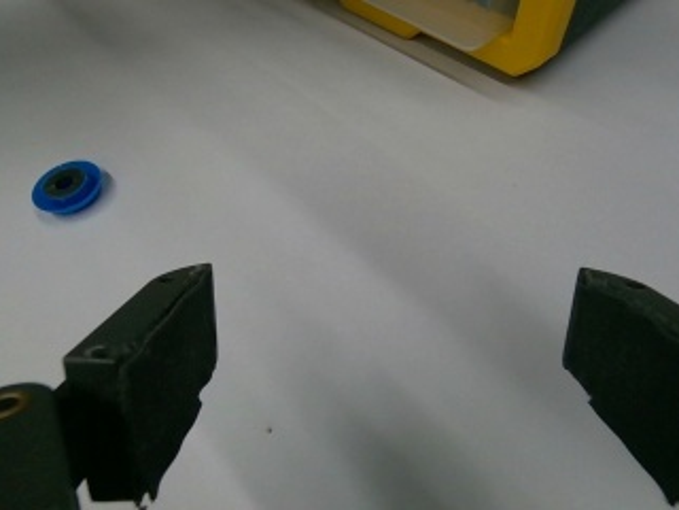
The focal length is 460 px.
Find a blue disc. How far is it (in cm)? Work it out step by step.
Position in the image: (68, 185)
Opposite edges: (35, 188), (100, 188)
Span in the image = 100 - 35 = 65 px
True span ≈ 2.8 cm
Depth = focal length · true span / span in the image = 460 · 2.8 / 65 = 19.8 cm
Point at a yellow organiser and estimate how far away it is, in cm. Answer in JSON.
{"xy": [512, 32], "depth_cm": 20.6}
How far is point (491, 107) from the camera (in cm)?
21.8
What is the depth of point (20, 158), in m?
0.222
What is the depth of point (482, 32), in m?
0.210
